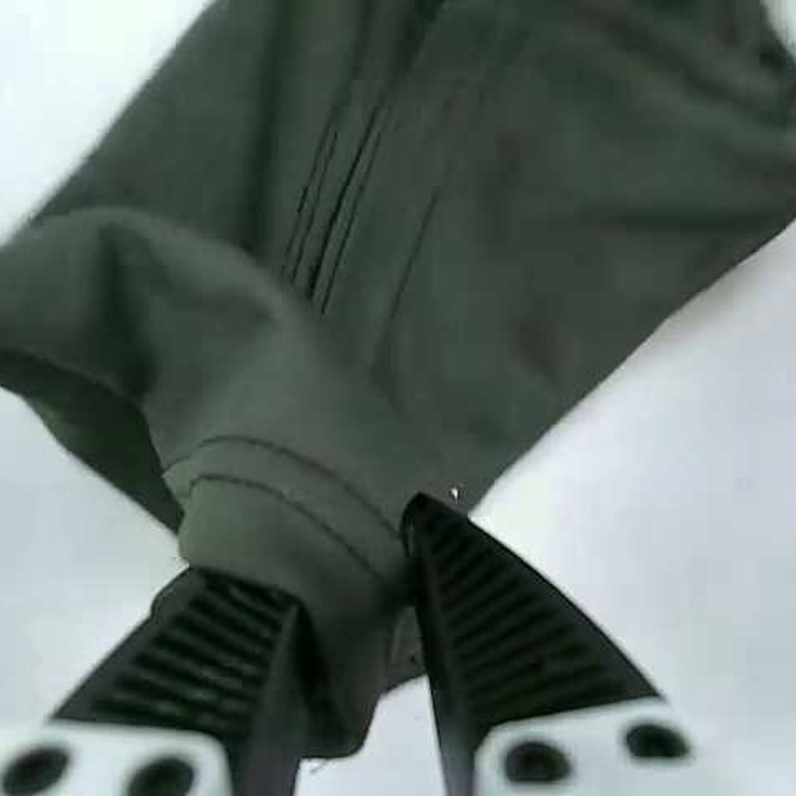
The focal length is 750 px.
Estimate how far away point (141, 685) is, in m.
0.084
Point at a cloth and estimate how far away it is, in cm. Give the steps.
Location: (368, 236)
Endpoints: (181, 41), (566, 409)
Span in the image = sqrt((566 - 181)^2 + (409 - 41)^2) = 533 px
True span ≈ 13.3 cm
Depth = focal length * true span / span in the image = 750 * 13.3 / 533 = 18.7 cm
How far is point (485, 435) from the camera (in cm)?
20.3
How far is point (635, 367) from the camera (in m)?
0.205
